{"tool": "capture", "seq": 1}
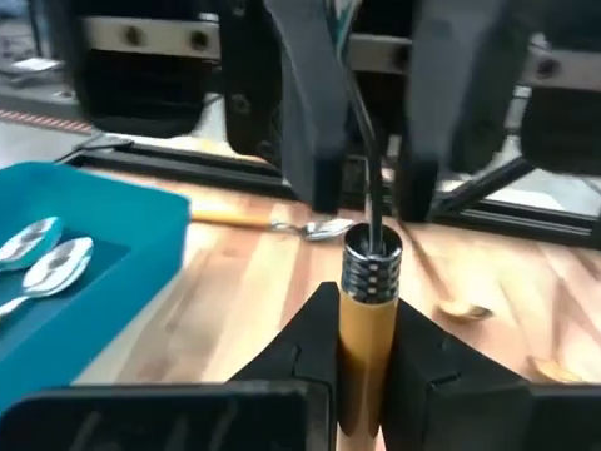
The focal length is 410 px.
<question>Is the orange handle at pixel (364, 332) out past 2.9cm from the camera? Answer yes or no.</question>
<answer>yes</answer>
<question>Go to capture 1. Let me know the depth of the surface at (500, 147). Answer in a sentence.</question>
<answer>From the lens, the surface at (500, 147) is about 11.0cm away.</answer>
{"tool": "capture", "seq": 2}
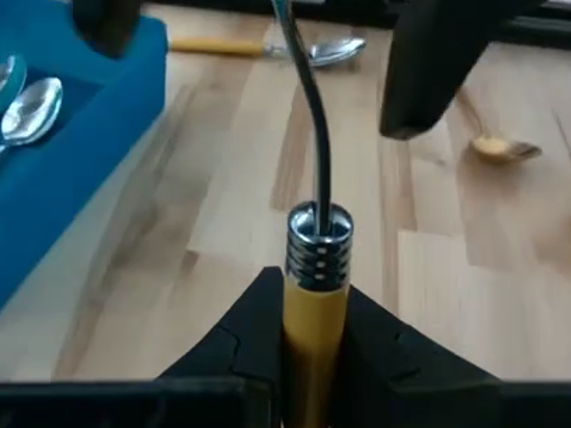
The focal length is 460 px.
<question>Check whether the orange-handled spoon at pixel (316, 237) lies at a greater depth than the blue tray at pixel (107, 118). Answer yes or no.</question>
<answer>no</answer>
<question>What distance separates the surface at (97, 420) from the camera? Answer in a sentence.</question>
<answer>The estimated depth of the surface at (97, 420) from the camera is 3.4cm.</answer>
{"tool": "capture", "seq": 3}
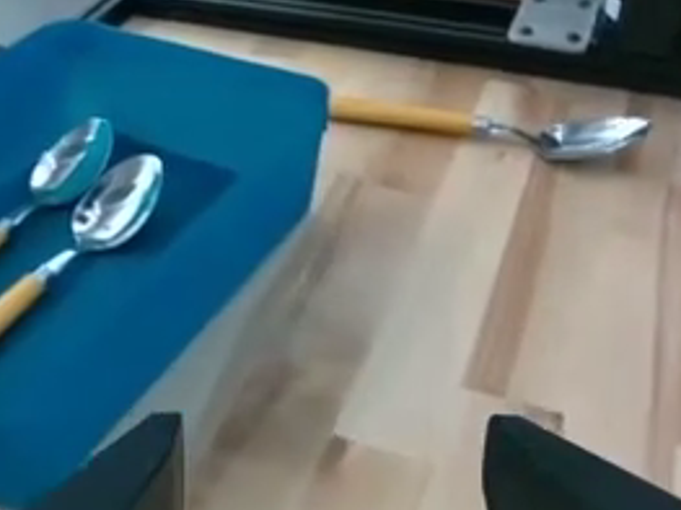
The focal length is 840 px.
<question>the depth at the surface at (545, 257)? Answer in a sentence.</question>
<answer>The distance between the lens and the surface at (545, 257) is 43.2cm.</answer>
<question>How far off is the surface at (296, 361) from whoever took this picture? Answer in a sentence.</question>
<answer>From the viewpoint of this photo, the surface at (296, 361) is 37.3cm away.</answer>
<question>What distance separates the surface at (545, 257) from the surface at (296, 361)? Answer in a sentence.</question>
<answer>The real-world distance between the surface at (545, 257) and the surface at (296, 361) is approximately 14.2cm.</answer>
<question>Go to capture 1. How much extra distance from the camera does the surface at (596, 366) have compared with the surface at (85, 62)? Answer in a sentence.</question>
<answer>From the camera, the surface at (596, 366) is more distant than the surface at (85, 62) by 21.2cm.</answer>
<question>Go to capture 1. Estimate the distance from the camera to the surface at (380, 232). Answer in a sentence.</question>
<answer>Measured from the camera, the surface at (380, 232) is 7.0cm away.</answer>
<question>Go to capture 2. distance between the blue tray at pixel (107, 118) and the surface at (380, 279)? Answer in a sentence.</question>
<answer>The distance from the blue tray at pixel (107, 118) to the surface at (380, 279) is 20.2cm.</answer>
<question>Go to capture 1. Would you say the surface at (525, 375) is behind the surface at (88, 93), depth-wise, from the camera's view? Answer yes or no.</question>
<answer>yes</answer>
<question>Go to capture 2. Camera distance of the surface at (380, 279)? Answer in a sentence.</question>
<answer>Judging by eye, the surface at (380, 279) is 27.8cm from the camera.</answer>
